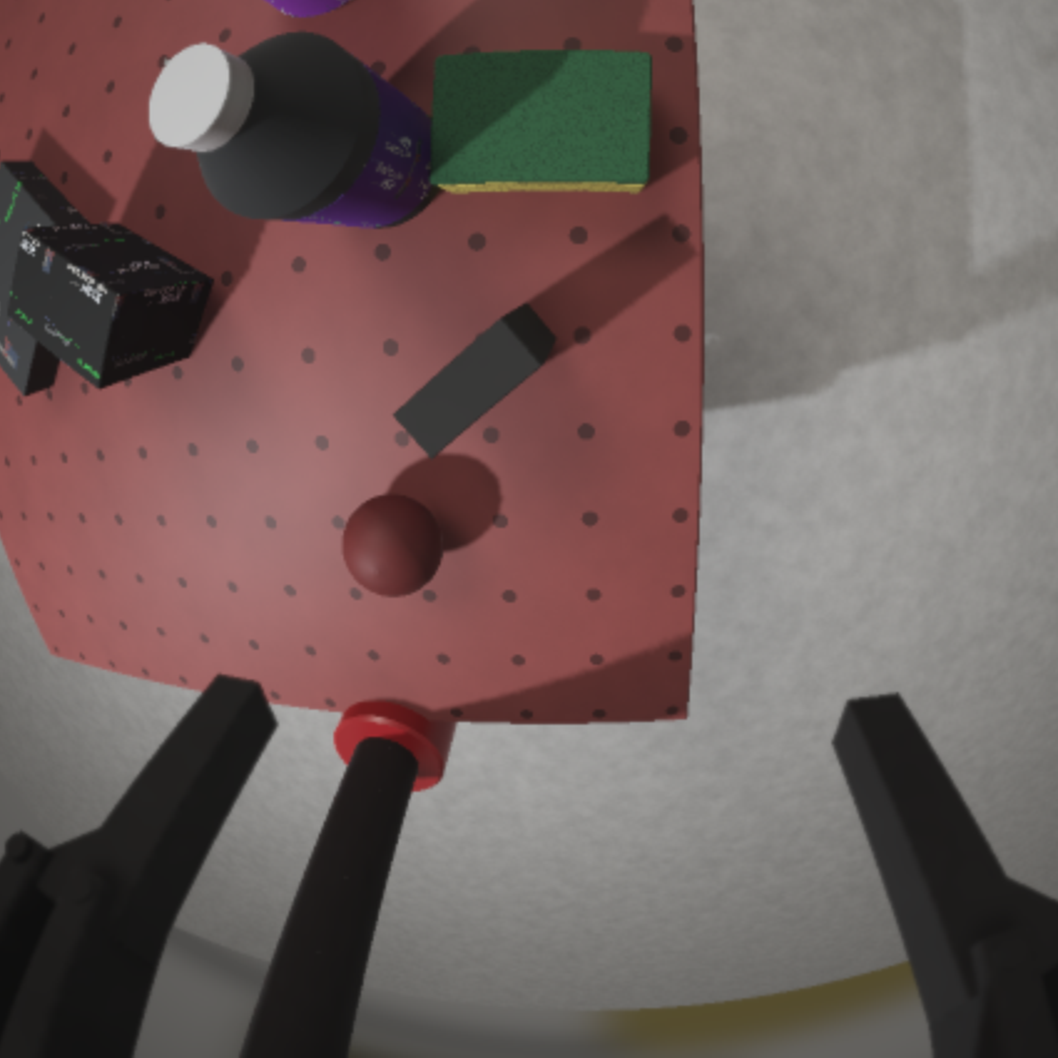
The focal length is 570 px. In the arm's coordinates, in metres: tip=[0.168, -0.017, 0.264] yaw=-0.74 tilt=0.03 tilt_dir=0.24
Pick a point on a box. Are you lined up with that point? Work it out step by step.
Box: at (476, 379)
Going straight down, the gripper lands at: (580, 390)
Error right in the image ≈ -0.037 m
Error up in the image ≈ 0.023 m
Image right, in the arm's axes = (cos(yaw), sin(yaw)) = (cos(-0.74), sin(-0.74)) = (0.738, -0.674)
Image up, in the arm's axes = (-sin(yaw), cos(yaw)) = (0.674, 0.738)
Move = error right × image right + error up × image up = -0.037 × (0.738, -0.674) + 0.023 × (0.674, 0.738) = (-0.012, 0.042) m
Goal = tip + move = (0.168, -0.017) + (-0.012, 0.042) = (0.156, 0.025) m
Length of the move = √((-0.012)² + 0.042²) = 0.044 m
Lined up (within 0.02 m)? 0.044 ≥ 0.02, so no
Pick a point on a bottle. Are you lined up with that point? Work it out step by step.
Bottle: at (297, 133)
Going straight down, the gripper lands at: (580, 390)
Error right in the image ≈ -0.081 m
Error up in the image ≈ 0.114 m
Image right, in the arm's axes = (cos(yaw), sin(yaw)) = (cos(-0.74), sin(-0.74)) = (0.738, -0.674)
Image up, in the arm's axes = (-sin(yaw), cos(yaw)) = (0.674, 0.738)
Move = error right × image right + error up × image up = -0.081 × (0.738, -0.674) + 0.114 × (0.674, 0.738) = (0.017, 0.139) m
Goal = tip + move = (0.168, -0.017) + (0.017, 0.139) = (0.185, 0.122) m
Length of the move = √(0.017² + 0.139²) = 0.140 m
Lined up (within 0.02 m)? 0.140 ≥ 0.02, so no
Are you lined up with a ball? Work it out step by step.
Ball: at (392, 546)
Going straight down, the gripper lands at: (580, 390)
Error right in the image ≈ -0.094 m
Error up in the image ≈ -0.065 m
Image right, in the arm's axes = (cos(yaw), sin(yaw)) = (cos(-0.74), sin(-0.74)) = (0.738, -0.674)
Image up, in the arm's axes = (-sin(yaw), cos(yaw)) = (0.674, 0.738)
Move = error right × image right + error up × image up = -0.094 × (0.738, -0.674) + (-0.065) × (0.674, 0.738) = (-0.113, 0.015) m
Goal = tip + move = (0.168, -0.017) + (-0.113, 0.015) = (0.055, -0.002) m
Length of the move = √((-0.113)² + 0.015²) = 0.114 m
Lined up (within 0.02 m)? 0.114 ≥ 0.02, so no
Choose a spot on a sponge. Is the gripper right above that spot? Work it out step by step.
Sponge: at (541, 120)
Going straight down, the gripper lands at: (580, 390)
Error right in the image ≈ -0.015 m
Error up in the image ≈ 0.132 m
Image right, in the arm's axes = (cos(yaw), sin(yaw)) = (cos(-0.74), sin(-0.74)) = (0.738, -0.674)
Image up, in the arm's axes = (-sin(yaw), cos(yaw)) = (0.674, 0.738)
Move = error right × image right + error up × image up = -0.015 × (0.738, -0.674) + 0.132 × (0.674, 0.738) = (0.078, 0.108) m
Goal = tip + move = (0.168, -0.017) + (0.078, 0.108) = (0.246, 0.091) m
Length of the move = √(0.078² + 0.108²) = 0.133 m
Lined up (within 0.02 m)? 0.133 ≥ 0.02, so no
